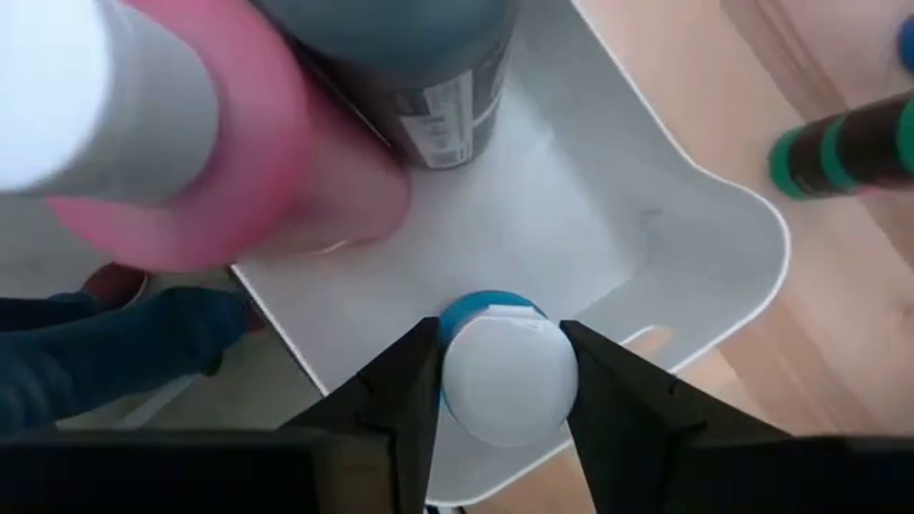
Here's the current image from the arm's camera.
[request] Moving forward 20cm along where it's aimed, does the hand stay short of the white tray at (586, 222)? (yes/no)
[reply] No.
[request] What distance is the white cap at (509, 379) from the camera at?
[reply] 8.9cm.
[request] How far left or right of the fingertips is the white tray?
[reply] 4.7cm right.
